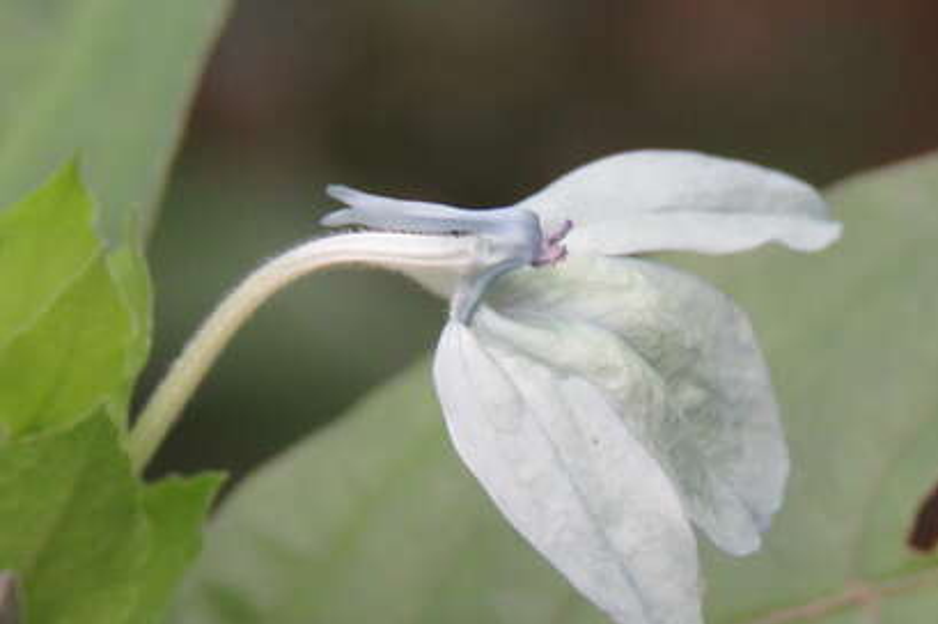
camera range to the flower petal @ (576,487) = 12.7 cm
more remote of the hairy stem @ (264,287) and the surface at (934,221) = The surface at (934,221)
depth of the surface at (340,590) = 16.9 cm
